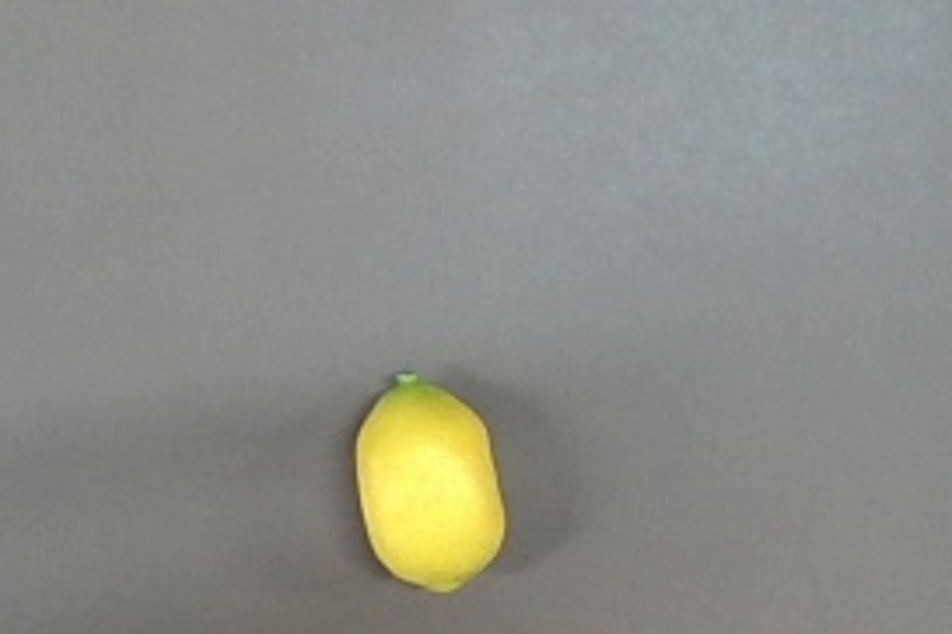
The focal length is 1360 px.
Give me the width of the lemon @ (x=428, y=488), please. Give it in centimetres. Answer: About 5.6 centimetres
